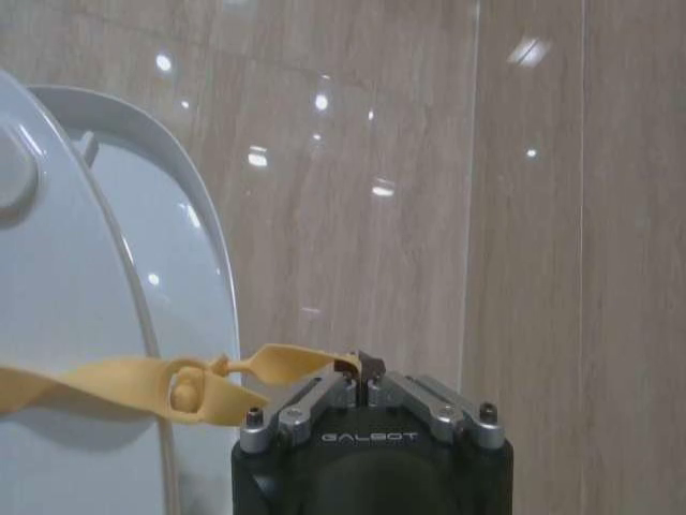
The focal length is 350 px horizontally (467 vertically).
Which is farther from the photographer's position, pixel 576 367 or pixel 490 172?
pixel 490 172

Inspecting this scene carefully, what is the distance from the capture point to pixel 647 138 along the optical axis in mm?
333

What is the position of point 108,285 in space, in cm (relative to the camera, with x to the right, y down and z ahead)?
(-11.0, 0.9, 16.1)

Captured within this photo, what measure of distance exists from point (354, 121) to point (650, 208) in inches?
16.50

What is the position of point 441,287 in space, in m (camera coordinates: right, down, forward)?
(0.159, 0.034, 0.582)

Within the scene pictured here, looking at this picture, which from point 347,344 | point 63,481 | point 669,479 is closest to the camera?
point 63,481

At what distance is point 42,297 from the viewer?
155 millimetres

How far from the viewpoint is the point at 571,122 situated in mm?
435

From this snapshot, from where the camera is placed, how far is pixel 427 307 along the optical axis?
574 millimetres

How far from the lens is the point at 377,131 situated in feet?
2.009

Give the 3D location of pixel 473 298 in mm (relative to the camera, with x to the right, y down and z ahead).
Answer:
(208, 47, 569)

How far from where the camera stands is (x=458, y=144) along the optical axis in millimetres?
631

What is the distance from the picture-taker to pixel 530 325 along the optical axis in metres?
0.446

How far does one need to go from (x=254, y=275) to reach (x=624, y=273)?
0.460 m

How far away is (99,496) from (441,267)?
20.48 inches

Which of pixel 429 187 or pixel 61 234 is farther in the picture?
pixel 429 187

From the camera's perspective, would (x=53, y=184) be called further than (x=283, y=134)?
No

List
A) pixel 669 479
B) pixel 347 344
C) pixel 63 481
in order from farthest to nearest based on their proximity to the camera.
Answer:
1. pixel 347 344
2. pixel 669 479
3. pixel 63 481

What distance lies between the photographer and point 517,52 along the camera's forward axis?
0.552 metres

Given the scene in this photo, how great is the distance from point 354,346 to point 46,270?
430 millimetres

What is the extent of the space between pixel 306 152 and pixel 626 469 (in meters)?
0.505

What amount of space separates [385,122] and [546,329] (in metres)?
0.359

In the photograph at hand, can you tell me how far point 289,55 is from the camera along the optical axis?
0.609 m
